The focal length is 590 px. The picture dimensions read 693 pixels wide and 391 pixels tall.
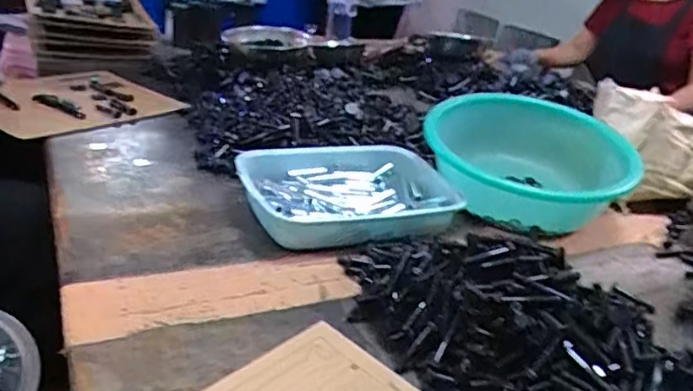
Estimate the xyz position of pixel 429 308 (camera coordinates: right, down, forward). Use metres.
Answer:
(0.090, 0.122, 0.639)

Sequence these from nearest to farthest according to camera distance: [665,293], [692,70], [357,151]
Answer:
[665,293]
[357,151]
[692,70]

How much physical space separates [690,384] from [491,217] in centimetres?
42.4

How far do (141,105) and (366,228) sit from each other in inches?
28.52

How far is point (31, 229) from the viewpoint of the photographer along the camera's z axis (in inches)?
38.37

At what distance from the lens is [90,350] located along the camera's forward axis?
1.968ft

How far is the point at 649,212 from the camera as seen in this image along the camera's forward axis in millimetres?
1109

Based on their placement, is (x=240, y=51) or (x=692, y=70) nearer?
(x=240, y=51)

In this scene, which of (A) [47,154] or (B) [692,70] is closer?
(A) [47,154]

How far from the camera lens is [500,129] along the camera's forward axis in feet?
3.61

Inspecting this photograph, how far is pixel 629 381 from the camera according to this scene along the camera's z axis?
0.55 metres

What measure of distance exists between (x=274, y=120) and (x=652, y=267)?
68.4 cm

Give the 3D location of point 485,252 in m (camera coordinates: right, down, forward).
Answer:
(0.153, 0.063, 0.651)

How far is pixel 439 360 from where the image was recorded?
24.31 inches

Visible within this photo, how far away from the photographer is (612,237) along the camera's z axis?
1.03 metres

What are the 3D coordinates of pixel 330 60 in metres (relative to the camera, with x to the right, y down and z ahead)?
(-0.047, -0.381, 1.678)

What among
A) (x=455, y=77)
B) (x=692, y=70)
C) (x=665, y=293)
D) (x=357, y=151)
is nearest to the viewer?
(x=665, y=293)

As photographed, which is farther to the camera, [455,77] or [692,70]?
[692,70]

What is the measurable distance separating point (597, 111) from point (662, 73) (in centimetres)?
92.0

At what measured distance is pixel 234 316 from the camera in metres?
0.68

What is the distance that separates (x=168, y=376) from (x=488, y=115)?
2.431 feet

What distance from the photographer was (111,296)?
68.9 cm

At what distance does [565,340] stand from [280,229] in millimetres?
409
